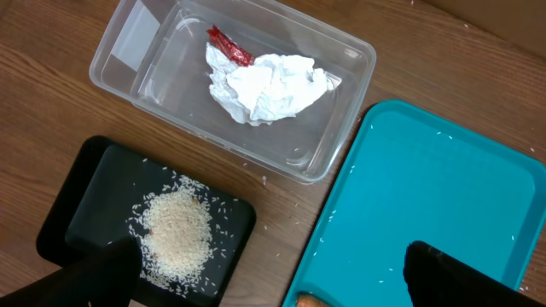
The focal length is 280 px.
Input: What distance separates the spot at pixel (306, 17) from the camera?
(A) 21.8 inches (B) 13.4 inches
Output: B
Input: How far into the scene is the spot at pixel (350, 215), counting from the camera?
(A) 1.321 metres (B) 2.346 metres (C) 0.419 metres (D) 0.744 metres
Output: C
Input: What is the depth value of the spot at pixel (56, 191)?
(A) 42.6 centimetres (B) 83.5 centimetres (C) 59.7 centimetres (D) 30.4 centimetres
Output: A
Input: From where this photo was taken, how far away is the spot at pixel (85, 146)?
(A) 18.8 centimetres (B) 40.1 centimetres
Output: B
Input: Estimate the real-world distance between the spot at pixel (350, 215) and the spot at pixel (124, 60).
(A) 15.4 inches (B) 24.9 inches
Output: A
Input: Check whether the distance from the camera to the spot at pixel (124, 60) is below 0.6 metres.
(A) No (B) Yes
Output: B
